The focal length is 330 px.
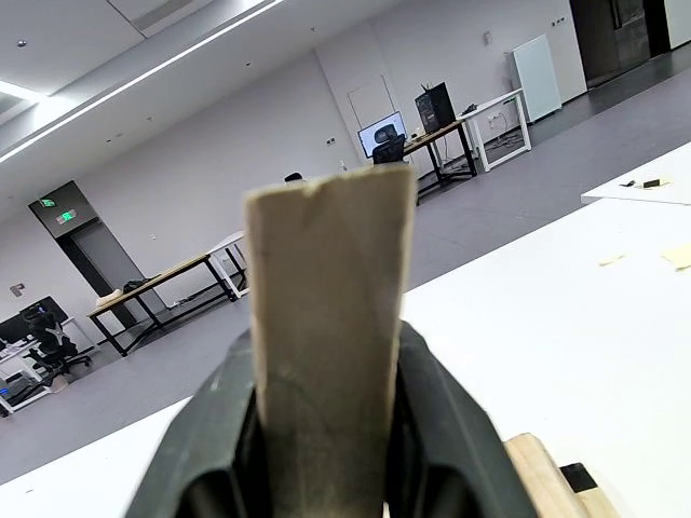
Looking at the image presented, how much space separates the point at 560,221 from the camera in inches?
19.44

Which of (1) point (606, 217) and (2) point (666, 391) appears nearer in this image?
(2) point (666, 391)

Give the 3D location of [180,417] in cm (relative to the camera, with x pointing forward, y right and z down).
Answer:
(6.1, -3.0, 2.5)

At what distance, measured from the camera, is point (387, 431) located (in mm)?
61

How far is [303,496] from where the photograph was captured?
0.07 meters

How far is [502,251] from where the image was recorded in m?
0.49

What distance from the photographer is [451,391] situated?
0.06 metres

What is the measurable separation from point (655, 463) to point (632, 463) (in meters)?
0.01

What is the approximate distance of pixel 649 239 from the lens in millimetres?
374

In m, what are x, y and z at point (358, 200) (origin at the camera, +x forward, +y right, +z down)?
(0.054, 0.003, -0.014)

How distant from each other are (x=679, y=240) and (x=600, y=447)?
0.911ft

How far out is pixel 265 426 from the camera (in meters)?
0.06

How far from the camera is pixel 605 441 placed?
221 millimetres

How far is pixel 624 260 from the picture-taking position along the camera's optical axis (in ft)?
1.20

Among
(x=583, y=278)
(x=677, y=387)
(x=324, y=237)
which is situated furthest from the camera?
(x=583, y=278)

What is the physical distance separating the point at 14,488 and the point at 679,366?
3.081ft

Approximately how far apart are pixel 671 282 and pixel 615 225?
150 millimetres

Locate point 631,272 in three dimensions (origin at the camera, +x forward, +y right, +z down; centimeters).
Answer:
(34.4, 30.5, -1.3)

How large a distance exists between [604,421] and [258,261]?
0.941 ft

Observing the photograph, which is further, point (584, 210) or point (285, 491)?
point (584, 210)

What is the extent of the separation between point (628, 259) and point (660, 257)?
27 millimetres

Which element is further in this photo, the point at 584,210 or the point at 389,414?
the point at 584,210

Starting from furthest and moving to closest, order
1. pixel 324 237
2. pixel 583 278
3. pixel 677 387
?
pixel 583 278 > pixel 677 387 > pixel 324 237
